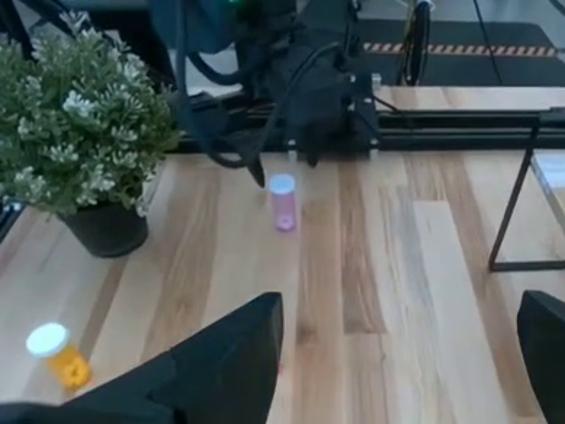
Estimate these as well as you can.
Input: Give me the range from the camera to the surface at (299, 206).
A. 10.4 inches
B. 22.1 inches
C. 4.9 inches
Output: B
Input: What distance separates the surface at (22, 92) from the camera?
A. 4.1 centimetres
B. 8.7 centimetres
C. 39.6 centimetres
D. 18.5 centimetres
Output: C
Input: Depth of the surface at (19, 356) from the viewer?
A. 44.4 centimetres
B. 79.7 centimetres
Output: A
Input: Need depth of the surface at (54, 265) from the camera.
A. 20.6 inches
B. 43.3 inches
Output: A
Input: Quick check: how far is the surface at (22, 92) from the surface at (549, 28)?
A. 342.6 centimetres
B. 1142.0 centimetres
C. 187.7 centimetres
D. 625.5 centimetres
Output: A
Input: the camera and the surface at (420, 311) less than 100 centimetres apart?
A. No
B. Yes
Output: B
